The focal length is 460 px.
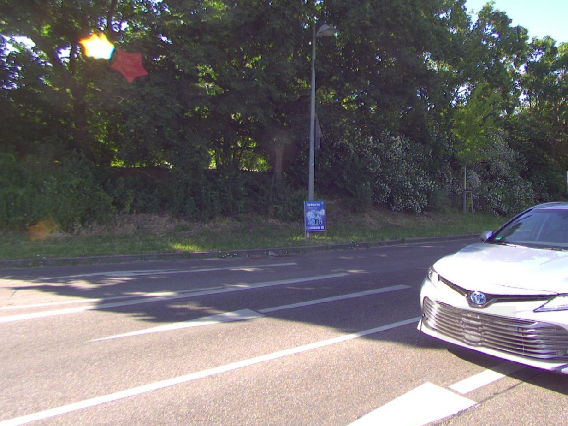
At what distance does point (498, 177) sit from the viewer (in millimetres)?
25728

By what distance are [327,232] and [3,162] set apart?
9.08m

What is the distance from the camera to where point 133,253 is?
1066 cm

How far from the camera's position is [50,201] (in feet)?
41.0

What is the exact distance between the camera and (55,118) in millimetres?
15468

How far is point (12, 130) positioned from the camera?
14976 millimetres

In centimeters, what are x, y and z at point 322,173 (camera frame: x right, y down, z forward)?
(165, -161, 1903)

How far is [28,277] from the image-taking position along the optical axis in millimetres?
8537

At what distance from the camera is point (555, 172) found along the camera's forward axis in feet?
92.7

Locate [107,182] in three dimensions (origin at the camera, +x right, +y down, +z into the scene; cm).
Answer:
(-565, -95, 1520)

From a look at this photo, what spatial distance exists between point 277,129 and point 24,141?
789cm

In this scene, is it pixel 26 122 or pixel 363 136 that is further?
pixel 363 136

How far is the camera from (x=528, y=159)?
28.1 meters

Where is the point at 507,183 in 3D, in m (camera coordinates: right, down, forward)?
(13.40, -1.70, 26.37)

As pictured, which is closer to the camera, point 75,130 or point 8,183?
point 8,183

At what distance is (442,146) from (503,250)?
21435 millimetres

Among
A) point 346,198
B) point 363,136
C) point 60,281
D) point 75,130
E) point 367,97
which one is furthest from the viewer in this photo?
point 363,136

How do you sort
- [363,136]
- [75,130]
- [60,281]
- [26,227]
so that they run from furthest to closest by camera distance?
1. [363,136]
2. [75,130]
3. [26,227]
4. [60,281]

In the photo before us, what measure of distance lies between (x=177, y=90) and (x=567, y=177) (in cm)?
2557

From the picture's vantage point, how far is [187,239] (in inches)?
492

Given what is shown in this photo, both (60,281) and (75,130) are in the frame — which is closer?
(60,281)

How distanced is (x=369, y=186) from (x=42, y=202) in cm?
1141

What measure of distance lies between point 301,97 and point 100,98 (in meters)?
7.19
